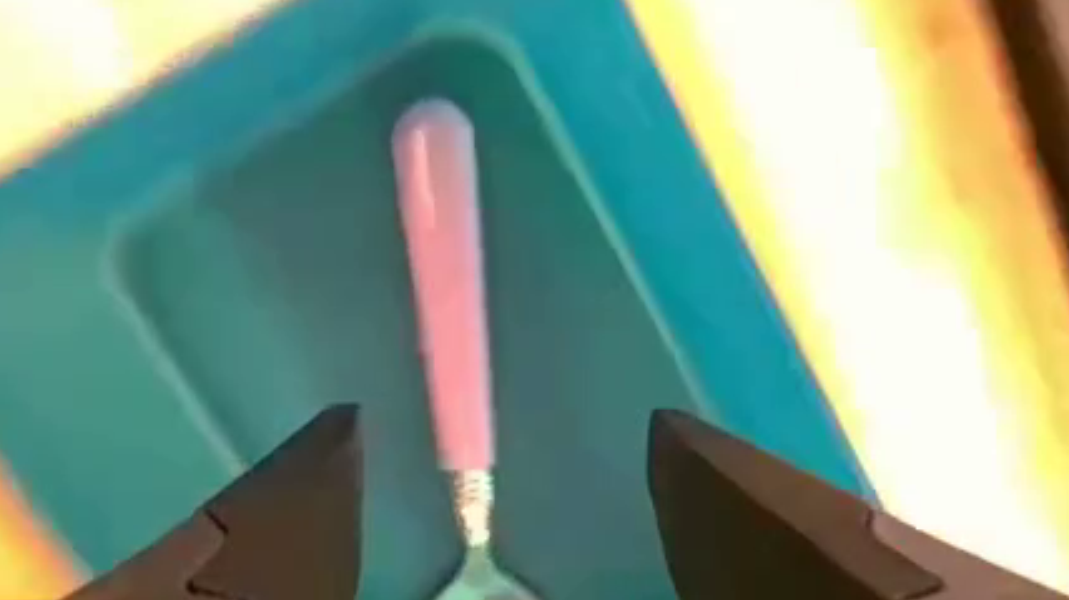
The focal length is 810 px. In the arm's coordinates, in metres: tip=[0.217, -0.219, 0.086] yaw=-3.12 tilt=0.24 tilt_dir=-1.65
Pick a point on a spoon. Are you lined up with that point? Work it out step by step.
Spoon: at (447, 325)
Going straight down, the gripper lands at: (484, 328)
Gap right in the image ~ -0.009 m
Gap up in the image ~ 0.001 m
Image right, in the arm's axes = (cos(yaw), sin(yaw)) = (cos(-3.12), sin(-3.12)) = (-1.000, -0.022)
Image up, in the arm's axes = (-sin(yaw), cos(yaw)) = (0.022, -1.000)
Move = gap right * image right + gap up * image up = -0.009 * (-1.000, -0.022) + 0.001 * (0.022, -1.000) = (0.009, -0.001) m
New position = tip + move = (0.217, -0.219) + (0.009, -0.001) = (0.226, -0.220) m
Distance to move = sqrt(0.009**2 + (-0.001)**2) = 0.009 m
Lined up (within 0.02 m)? 0.009 < 0.02, so yes
